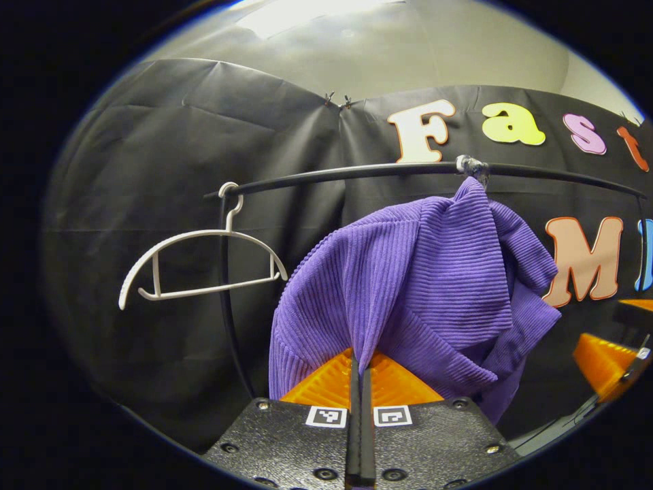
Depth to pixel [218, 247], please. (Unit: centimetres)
32.8 centimetres
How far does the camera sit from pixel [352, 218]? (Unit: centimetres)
76.1 centimetres
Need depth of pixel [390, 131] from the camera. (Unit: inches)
27.4 inches
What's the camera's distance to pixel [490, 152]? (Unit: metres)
0.460 metres
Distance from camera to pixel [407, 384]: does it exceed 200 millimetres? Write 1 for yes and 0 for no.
0
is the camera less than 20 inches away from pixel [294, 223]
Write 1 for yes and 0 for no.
0
